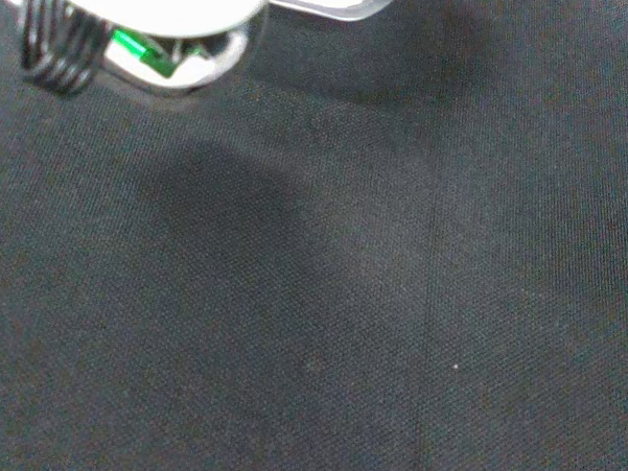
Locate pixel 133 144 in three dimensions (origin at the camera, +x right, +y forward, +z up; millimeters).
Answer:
(-38, 136, 19)

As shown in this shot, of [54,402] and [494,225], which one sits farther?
[494,225]

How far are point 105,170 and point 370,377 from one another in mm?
69

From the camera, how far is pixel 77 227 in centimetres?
12.7

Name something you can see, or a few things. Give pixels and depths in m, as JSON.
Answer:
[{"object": "weighing funnel", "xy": [332, 4], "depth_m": 0.152}]

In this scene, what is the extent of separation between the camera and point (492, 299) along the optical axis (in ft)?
0.442

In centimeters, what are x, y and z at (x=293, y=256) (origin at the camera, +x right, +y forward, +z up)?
(-0.4, 13.1, -0.4)

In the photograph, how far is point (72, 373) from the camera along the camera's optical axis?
115mm

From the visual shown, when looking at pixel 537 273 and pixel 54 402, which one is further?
pixel 537 273

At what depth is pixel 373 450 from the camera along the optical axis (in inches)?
4.66

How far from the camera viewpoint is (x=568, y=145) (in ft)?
0.507

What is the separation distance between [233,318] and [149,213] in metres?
0.028

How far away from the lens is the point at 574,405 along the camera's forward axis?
0.420 ft

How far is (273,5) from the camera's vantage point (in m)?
0.157

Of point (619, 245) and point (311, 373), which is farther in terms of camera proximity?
point (619, 245)

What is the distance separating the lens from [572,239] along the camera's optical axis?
0.144 m

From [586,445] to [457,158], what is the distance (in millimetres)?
66
